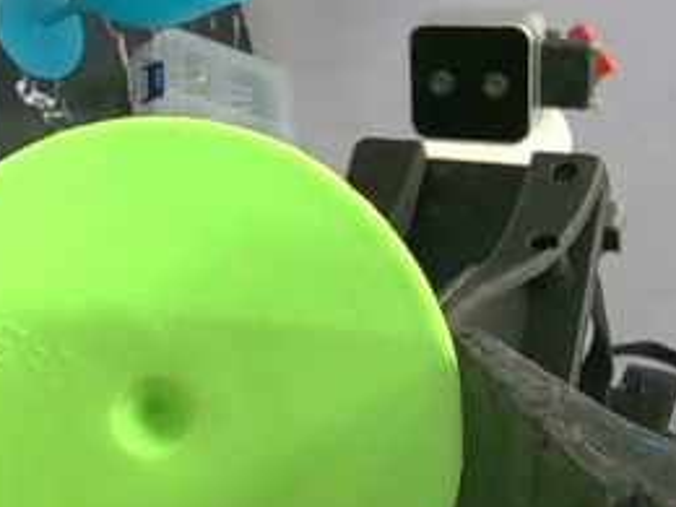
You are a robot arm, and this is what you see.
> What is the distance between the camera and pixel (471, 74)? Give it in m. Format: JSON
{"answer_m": 0.386}
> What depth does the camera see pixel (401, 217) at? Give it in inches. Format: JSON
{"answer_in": 13.8}
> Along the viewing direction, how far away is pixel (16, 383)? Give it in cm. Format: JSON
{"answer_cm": 13.0}
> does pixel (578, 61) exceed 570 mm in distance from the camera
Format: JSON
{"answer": false}
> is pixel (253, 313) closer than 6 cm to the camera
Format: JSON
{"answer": false}
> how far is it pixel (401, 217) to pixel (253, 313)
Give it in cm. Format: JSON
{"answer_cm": 22.2}
